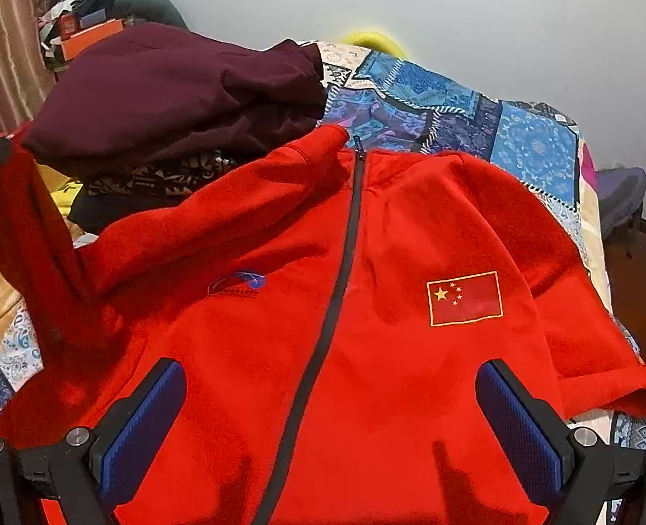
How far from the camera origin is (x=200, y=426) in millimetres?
210

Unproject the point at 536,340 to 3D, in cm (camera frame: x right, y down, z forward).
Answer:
(14.5, 5.2, 19.9)

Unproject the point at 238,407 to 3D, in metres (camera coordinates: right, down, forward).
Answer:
(-0.060, 0.101, 0.221)

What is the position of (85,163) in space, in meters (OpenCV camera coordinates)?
(-0.211, -0.089, 0.245)

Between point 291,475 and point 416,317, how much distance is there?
14.8 centimetres

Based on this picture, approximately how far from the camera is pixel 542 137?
0.551 metres

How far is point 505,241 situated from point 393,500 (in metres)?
0.204

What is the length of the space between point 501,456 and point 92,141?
37.0 centimetres

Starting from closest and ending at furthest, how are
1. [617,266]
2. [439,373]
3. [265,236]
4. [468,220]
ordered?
[439,373] → [468,220] → [265,236] → [617,266]

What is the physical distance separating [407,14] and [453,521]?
1.440 m

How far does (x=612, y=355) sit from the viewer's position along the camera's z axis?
199 millimetres

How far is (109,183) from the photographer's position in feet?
0.965

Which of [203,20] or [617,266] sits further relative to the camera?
[203,20]

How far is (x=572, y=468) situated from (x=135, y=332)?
0.312m

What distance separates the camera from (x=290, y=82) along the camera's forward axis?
0.263 metres

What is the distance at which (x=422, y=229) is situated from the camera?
10.79 inches

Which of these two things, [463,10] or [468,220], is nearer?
[468,220]

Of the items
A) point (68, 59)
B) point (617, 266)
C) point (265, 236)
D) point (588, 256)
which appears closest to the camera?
point (265, 236)

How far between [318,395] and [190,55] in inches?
12.14

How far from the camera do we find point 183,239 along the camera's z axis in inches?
10.22

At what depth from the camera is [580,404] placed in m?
0.171

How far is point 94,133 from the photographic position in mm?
232

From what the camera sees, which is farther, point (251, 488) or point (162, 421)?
point (251, 488)
